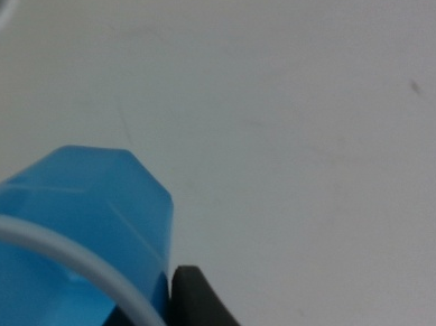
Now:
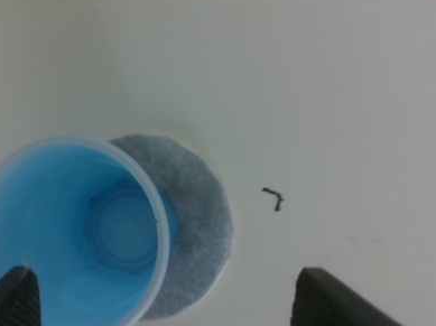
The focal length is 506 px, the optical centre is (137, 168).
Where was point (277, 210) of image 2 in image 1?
out of view
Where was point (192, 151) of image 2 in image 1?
out of view
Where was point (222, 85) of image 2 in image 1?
out of view
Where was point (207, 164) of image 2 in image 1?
out of view
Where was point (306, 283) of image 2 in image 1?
on the gripper
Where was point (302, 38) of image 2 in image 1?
out of view
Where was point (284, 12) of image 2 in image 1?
out of view
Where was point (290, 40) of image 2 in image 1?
out of view
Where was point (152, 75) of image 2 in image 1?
out of view
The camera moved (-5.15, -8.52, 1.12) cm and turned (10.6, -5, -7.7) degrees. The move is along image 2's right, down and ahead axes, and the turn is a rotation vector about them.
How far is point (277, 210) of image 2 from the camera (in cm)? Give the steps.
In image 1: out of view, so can't triangulate
Depth ≈ 24.4 cm
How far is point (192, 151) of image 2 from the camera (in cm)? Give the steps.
In image 1: out of view, so can't triangulate
Depth ≈ 25.4 cm
